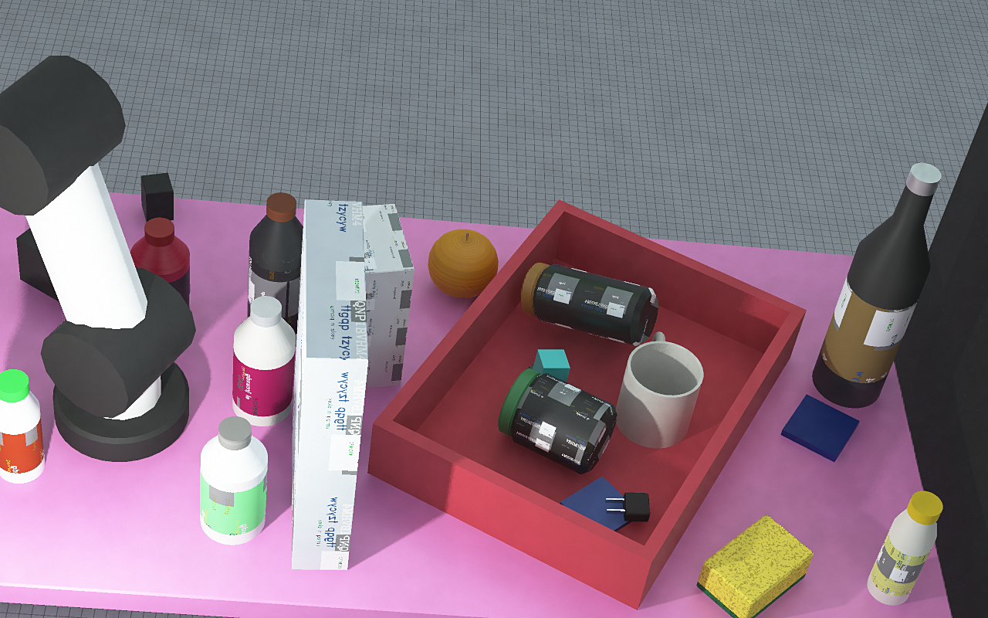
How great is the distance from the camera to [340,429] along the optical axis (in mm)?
1537

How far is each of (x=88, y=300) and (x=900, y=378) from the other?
1020 mm

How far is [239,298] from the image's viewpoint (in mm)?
1917

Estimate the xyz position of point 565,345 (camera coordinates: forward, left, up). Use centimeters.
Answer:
(192.1, -7.7, -4.0)

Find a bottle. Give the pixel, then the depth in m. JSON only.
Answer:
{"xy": [19, 429], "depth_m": 1.654}

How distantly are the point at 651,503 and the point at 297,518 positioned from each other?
37.3 centimetres

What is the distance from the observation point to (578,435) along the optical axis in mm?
1745

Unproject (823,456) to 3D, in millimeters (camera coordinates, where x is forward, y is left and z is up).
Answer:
(1855, -344, -153)

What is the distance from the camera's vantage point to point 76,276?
5.312 ft

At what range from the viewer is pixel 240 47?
3262mm

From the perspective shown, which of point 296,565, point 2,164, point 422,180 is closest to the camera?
point 2,164

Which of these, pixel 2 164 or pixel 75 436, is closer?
pixel 2 164

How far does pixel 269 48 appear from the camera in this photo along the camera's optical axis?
327.0cm

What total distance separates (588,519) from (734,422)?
20.4cm

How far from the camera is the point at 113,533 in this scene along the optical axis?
66.10 inches

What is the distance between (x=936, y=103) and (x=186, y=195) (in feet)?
4.723

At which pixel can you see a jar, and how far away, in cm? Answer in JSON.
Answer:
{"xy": [557, 420], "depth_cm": 175.2}

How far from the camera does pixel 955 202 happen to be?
6.615 ft
